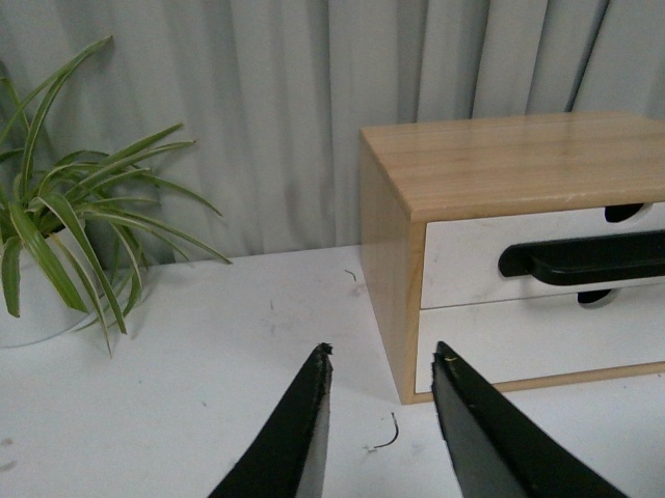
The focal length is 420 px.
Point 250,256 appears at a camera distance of 65.5 centimetres.
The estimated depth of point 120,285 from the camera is 58.8 centimetres.
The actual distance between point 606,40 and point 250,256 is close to 57.0 centimetres.
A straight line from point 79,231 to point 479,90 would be 50.8 centimetres long.
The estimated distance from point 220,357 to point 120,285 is 22.5 centimetres.
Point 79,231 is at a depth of 41.9 centimetres.
